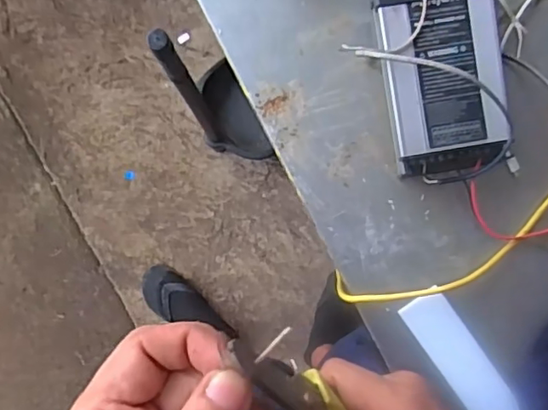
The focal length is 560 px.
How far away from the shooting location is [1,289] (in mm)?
1448

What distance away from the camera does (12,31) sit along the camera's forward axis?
1458 millimetres

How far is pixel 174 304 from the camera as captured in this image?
52.87 inches

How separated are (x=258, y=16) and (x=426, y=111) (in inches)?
7.87

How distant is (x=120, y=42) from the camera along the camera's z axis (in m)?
1.405

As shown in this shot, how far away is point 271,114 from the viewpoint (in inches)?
23.29

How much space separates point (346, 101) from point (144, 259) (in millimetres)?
927

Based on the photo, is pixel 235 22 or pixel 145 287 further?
pixel 145 287

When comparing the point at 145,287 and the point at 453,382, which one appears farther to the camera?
the point at 145,287

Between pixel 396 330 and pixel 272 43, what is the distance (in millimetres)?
320

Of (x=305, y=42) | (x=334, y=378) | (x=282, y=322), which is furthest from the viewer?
(x=282, y=322)

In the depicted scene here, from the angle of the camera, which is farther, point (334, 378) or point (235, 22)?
point (235, 22)

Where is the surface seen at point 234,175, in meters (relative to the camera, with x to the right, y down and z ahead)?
(-0.084, -0.063, 1.374)

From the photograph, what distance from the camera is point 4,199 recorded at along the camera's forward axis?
1.429 m

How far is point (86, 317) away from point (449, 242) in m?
1.094

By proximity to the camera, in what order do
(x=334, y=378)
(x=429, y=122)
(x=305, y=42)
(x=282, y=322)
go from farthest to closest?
1. (x=282, y=322)
2. (x=305, y=42)
3. (x=429, y=122)
4. (x=334, y=378)

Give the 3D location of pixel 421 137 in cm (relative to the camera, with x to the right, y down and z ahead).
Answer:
(14.3, -6.3, 52.9)

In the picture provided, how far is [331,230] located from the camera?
58.1cm

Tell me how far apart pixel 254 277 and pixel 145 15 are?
0.636 m

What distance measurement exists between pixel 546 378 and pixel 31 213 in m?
1.226

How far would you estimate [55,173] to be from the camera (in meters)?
1.415

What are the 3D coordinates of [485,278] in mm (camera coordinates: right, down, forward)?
(219, 76, 547)

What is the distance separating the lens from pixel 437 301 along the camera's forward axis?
56.1cm
